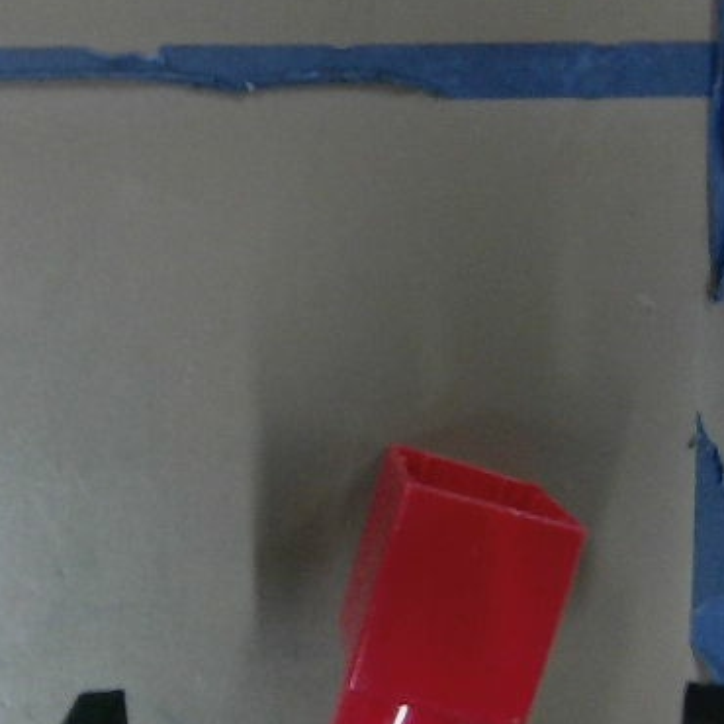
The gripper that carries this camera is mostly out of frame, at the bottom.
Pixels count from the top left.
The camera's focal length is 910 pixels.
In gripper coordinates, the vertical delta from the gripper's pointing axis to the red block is 1 inch up.
